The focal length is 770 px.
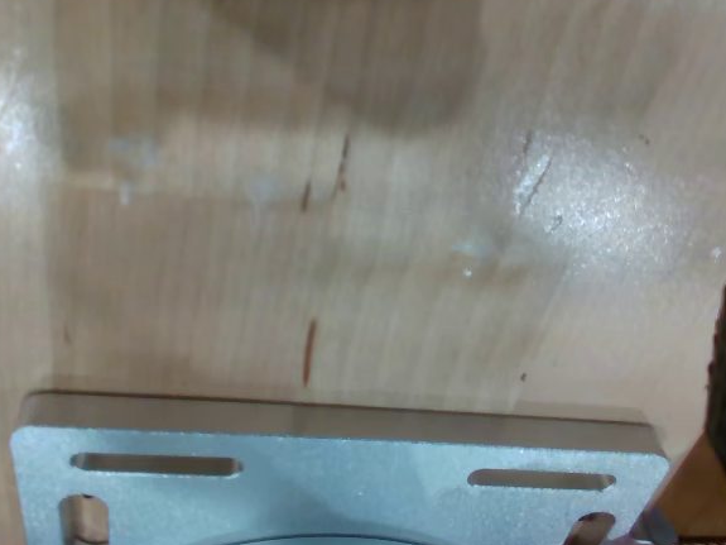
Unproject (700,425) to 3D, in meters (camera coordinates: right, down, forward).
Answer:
(0.061, 0.028, 0.141)

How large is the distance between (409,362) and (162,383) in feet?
0.129

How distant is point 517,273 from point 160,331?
0.054 m

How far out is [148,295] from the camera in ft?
0.367

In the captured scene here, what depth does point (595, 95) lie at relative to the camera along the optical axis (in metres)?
0.100

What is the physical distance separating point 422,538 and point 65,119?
0.097 meters

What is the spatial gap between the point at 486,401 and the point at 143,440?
0.056 meters

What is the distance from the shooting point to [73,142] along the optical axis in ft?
0.317

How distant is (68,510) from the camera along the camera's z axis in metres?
0.135

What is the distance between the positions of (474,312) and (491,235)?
0.047ft

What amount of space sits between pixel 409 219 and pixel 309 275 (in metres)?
0.017

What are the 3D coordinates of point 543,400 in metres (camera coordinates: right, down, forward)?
(0.031, 0.022, 0.132)

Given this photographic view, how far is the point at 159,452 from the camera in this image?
12.2 centimetres

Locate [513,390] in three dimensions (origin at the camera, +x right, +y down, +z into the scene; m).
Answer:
(0.025, 0.020, 0.130)

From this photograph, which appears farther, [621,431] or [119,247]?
[621,431]

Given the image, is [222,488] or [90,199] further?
[222,488]

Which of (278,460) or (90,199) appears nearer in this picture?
(90,199)

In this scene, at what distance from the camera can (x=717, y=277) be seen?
0.120 meters

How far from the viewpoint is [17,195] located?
100mm

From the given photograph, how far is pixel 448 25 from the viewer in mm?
92

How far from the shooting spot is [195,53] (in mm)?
91
